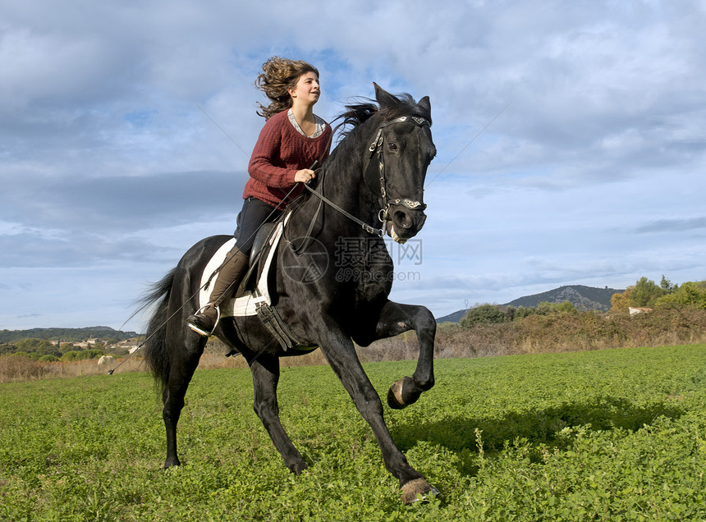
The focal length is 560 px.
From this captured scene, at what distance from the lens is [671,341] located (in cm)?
3488

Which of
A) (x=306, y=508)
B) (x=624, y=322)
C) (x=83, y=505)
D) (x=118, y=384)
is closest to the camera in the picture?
(x=306, y=508)

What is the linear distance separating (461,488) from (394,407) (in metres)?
0.75

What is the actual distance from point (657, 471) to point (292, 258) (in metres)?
3.24

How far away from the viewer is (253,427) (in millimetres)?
8156

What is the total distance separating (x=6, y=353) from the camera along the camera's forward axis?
38156mm

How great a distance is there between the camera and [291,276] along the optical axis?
4770 mm

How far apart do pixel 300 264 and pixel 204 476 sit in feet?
6.66

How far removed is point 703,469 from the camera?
13.1 feet

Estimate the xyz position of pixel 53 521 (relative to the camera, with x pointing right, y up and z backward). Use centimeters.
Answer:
(-215, -187, -405)

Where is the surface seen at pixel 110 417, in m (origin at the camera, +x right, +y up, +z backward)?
(-5.31, -3.42, -12.31)

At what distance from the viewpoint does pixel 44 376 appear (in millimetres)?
32531

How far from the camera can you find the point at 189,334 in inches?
254

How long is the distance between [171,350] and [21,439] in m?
4.32

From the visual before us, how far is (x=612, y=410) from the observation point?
23.6ft

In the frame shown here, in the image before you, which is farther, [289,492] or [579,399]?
[579,399]

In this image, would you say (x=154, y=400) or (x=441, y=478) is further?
(x=154, y=400)

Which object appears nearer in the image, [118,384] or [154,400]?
[154,400]

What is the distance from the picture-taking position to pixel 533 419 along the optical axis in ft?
23.4

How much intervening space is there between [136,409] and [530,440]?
10.2 metres

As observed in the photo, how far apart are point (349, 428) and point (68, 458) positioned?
389 centimetres

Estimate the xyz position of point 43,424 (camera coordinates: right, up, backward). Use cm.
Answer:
(-640, -339, -1165)

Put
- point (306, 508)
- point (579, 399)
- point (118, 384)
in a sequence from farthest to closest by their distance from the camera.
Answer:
point (118, 384)
point (579, 399)
point (306, 508)
